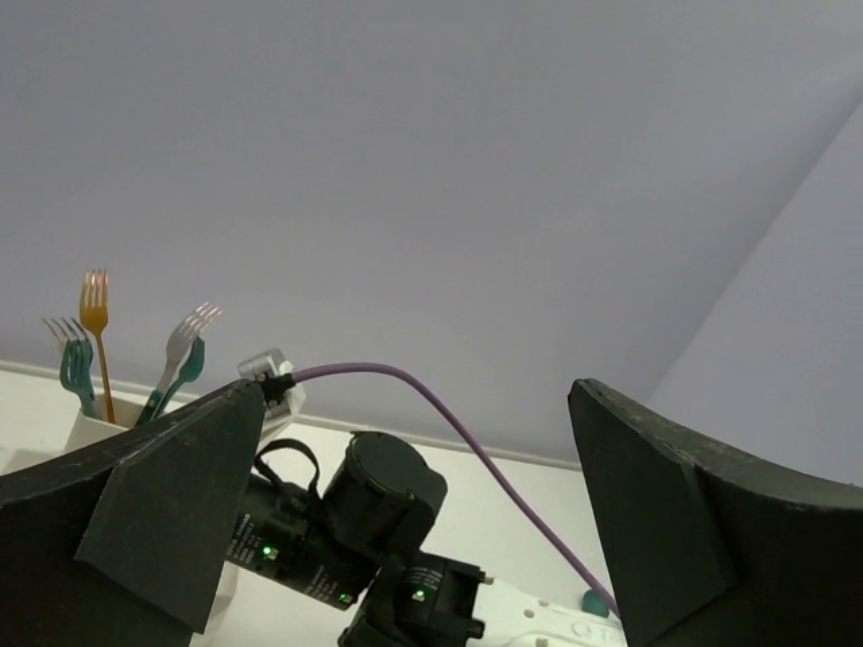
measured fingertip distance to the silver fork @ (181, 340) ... 0.414 metres
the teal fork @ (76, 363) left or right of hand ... left
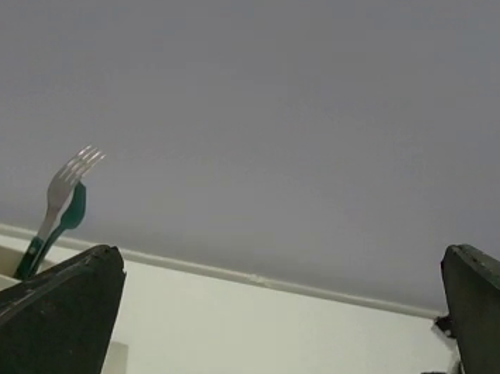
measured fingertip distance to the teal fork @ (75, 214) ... 0.405 metres
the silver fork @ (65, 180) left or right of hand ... left
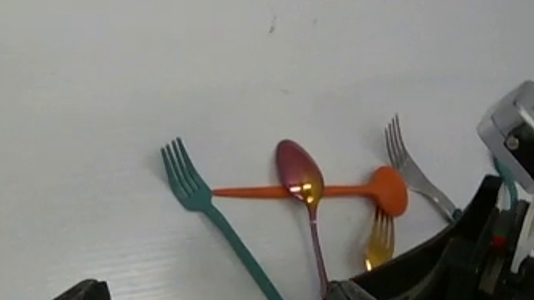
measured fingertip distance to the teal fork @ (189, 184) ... 0.256 metres
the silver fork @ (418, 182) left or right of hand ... right
